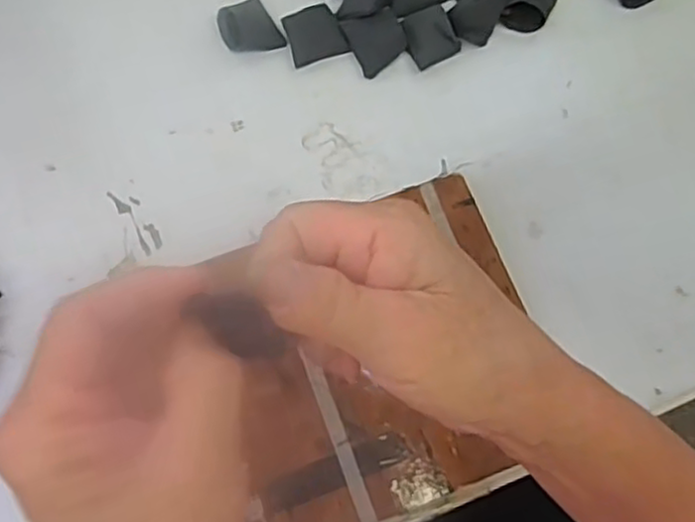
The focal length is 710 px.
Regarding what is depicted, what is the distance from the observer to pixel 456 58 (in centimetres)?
50.3

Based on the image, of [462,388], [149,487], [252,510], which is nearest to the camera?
[149,487]

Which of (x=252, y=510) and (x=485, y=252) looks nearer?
(x=252, y=510)

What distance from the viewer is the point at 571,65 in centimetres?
50.6

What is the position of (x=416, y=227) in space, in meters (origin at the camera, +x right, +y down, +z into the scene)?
(0.021, -0.011, 0.223)

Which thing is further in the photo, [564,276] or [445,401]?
[564,276]

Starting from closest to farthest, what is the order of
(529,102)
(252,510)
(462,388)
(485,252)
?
(462,388)
(252,510)
(485,252)
(529,102)

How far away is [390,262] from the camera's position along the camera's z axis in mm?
223

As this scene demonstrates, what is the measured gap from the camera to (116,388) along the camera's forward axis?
19.4 cm

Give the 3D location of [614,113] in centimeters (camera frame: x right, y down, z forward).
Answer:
(18.7, -10.4, 50.1)

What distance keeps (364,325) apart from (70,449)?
0.09 metres

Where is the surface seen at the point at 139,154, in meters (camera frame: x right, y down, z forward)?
(-0.140, -0.072, 0.467)

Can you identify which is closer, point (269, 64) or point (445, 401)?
point (445, 401)

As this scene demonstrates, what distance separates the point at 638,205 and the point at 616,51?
119 mm

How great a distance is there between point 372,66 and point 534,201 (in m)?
0.14

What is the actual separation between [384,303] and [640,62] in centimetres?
39.4

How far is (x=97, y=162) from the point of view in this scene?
465 mm

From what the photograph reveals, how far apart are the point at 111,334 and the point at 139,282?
0.02 m

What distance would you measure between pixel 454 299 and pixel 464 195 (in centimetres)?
25.2

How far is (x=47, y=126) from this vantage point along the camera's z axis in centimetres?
47.4

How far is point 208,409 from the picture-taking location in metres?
0.19

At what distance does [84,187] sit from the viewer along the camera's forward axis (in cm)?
45.9

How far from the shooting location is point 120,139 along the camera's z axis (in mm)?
470
